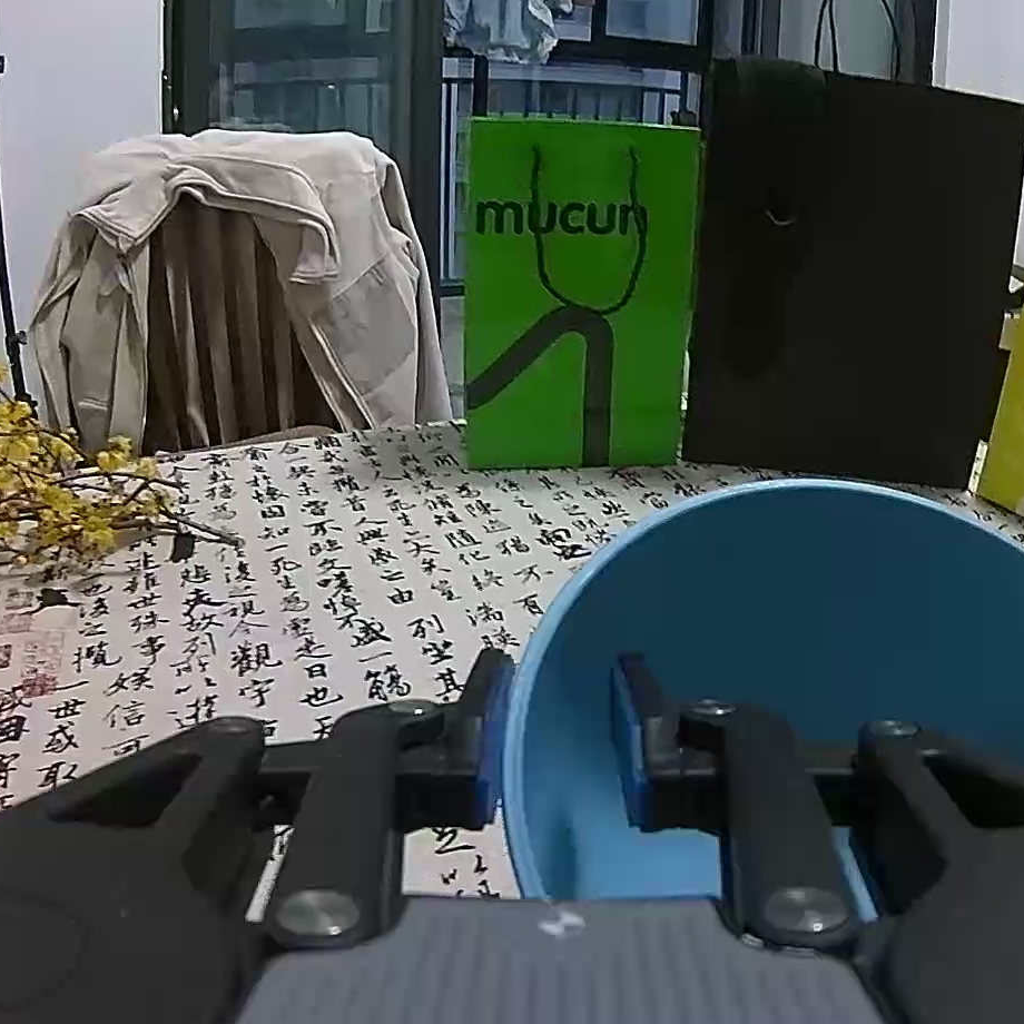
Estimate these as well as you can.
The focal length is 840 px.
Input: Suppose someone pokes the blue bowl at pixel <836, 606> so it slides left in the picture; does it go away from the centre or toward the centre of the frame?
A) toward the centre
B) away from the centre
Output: A
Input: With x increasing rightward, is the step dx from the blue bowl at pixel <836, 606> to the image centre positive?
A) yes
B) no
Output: B
